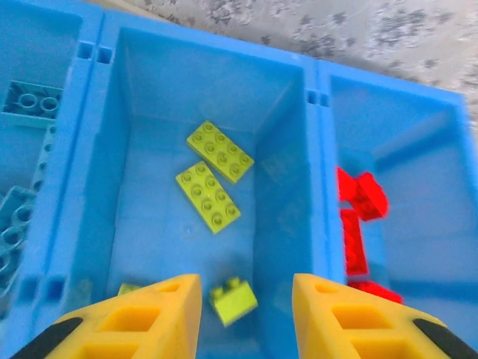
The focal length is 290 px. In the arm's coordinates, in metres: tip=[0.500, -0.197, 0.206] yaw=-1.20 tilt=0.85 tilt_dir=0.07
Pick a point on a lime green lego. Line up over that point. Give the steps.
Lime green lego: pixel (208, 141)
Spot straight below the gripper: (205, 289)
Offset right in the image: about 0.014 m
Offset up in the image: about 0.135 m
Image right, in the arm's axes = (cos(yaw), sin(yaw)) = (cos(-1.20), sin(-1.20)) = (0.362, -0.932)
Image up, in the arm's axes = (-sin(yaw), cos(yaw)) = (0.932, 0.362)
Move = offset right * image right + offset up * image up = 0.014 * (0.362, -0.932) + 0.135 * (0.932, 0.362) = (0.131, 0.036) m
Target = tip + move = (0.500, -0.197) + (0.131, 0.036) = (0.631, -0.161) m
Distance to move = sqrt(0.131^2 + 0.036^2) = 0.136 m
Lined up before the move (within 0.02 m)? 0.136 >= 0.02, so no
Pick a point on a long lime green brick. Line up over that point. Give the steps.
Long lime green brick: pixel (198, 182)
Spot straight below the gripper: (205, 289)
Offset right in the image: about 0.007 m (measured in the arm's xy plane; from this camera angle, the point appears left of the landing spot)
Offset up in the image: about 0.094 m
Image right, in the arm's axes = (cos(yaw), sin(yaw)) = (cos(-1.20), sin(-1.20)) = (0.362, -0.932)
Image up, in the arm's axes = (-sin(yaw), cos(yaw)) = (0.932, 0.362)
Move = offset right * image right + offset up * image up = 0.007 * (0.362, -0.932) + 0.094 * (0.932, 0.362) = (0.090, 0.028) m
Target = tip + move = (0.500, -0.197) + (0.090, 0.028) = (0.590, -0.169) m
Distance to move = sqrt(0.090^2 + 0.028^2) = 0.094 m
Lined up before the move (within 0.02 m)? 0.094 >= 0.02, so no
